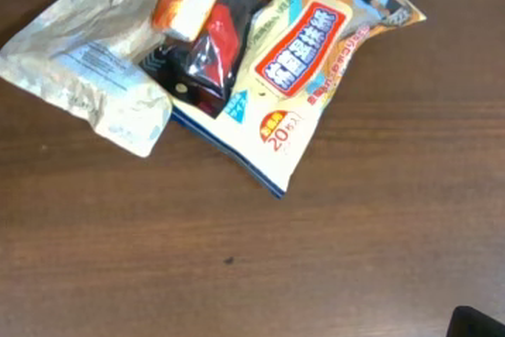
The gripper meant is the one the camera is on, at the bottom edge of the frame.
L/R of the snack packet at pixel <315, 52> w.r.t. gripper: right
